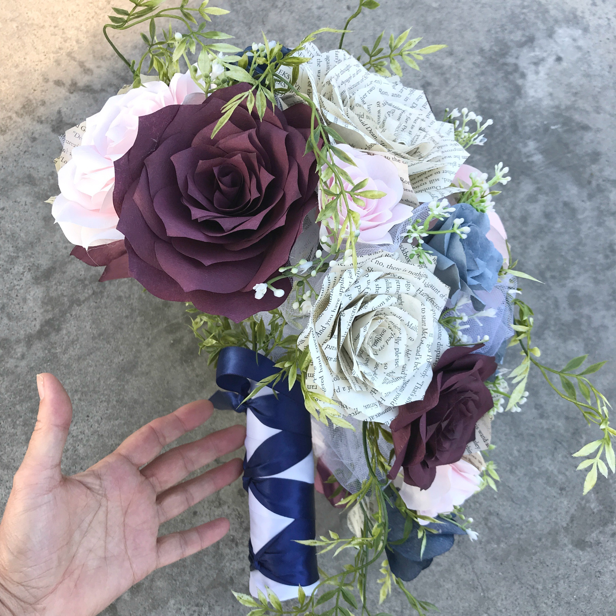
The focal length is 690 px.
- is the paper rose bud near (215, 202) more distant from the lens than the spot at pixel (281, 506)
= No
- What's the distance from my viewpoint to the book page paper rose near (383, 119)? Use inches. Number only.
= 16.9
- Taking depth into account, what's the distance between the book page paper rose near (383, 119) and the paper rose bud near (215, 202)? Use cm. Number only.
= 12.4
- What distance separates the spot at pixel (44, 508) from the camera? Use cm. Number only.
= 50.5
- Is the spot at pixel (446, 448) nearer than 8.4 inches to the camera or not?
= No
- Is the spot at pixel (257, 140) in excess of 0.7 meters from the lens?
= No
